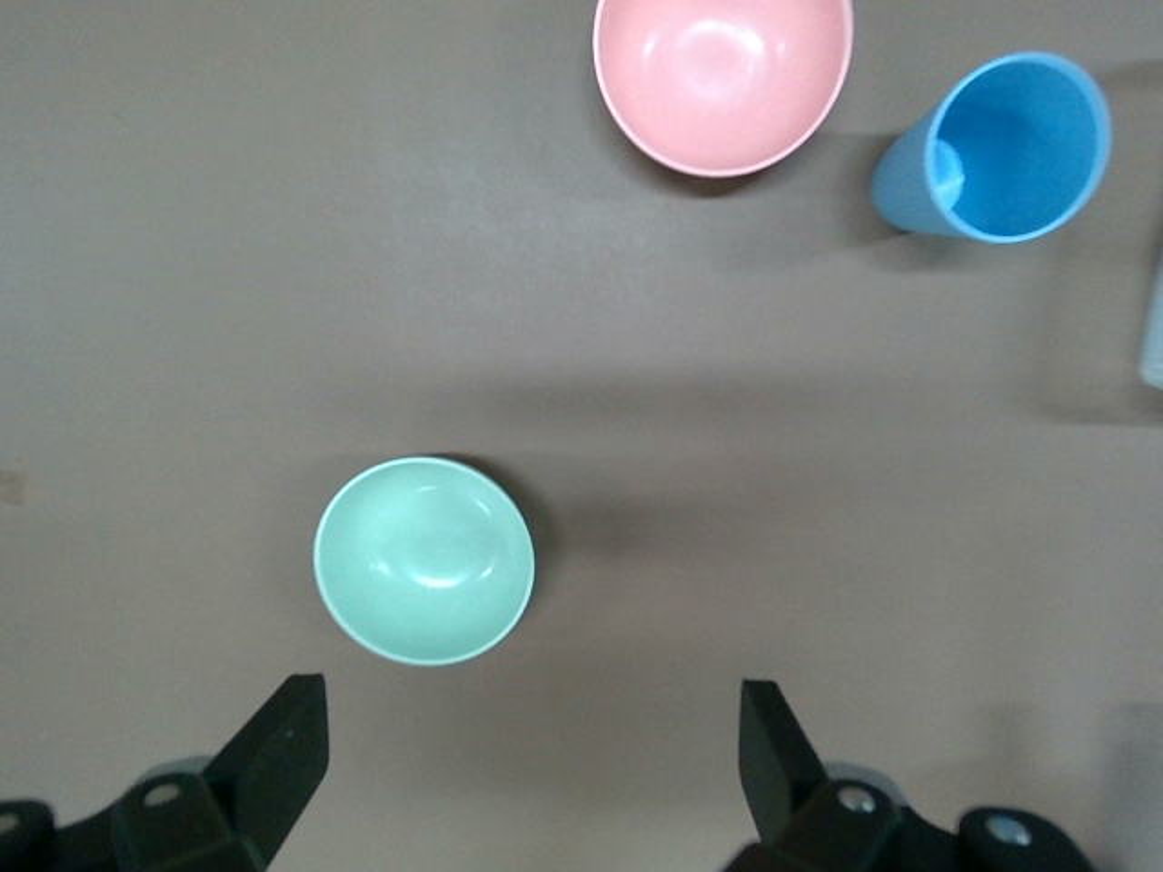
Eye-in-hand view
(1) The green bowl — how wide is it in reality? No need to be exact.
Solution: About 137 mm
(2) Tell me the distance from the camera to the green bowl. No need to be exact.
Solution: About 478 mm
